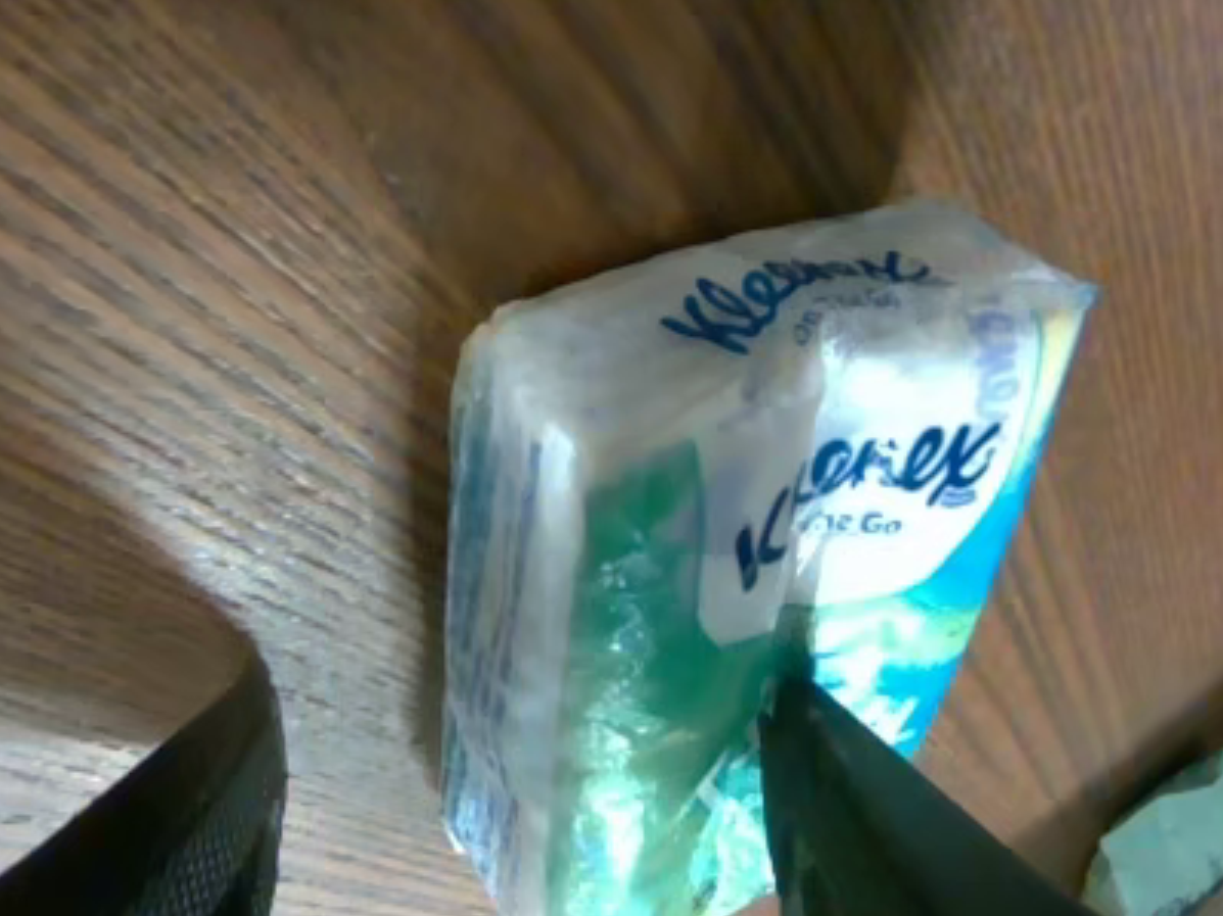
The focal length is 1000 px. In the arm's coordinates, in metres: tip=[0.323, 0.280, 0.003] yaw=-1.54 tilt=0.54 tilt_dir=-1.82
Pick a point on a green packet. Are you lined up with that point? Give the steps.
Green packet: pixel (755, 412)
Where the gripper would land: (510, 731)
Gap right in the image ≈ 0.014 m
Gap up in the image ≈ 0.040 m
Image right, in the arm's axes = (cos(yaw), sin(yaw)) = (cos(-1.54), sin(-1.54)) = (0.031, -1.000)
Image up, in the arm's axes = (-sin(yaw), cos(yaw)) = (1.000, 0.031)
Move = gap right × image right + gap up × image up = 0.014 × (0.031, -1.000) + 0.040 × (1.000, 0.031) = (0.040, -0.013) m
Goal = tip + move = (0.323, 0.280) + (0.040, -0.013) = (0.363, 0.267) m
Distance to move = √(0.040² + (-0.013)²) = 0.042 m
Lined up (within 0.02 m)? 0.042 ≥ 0.02, so no
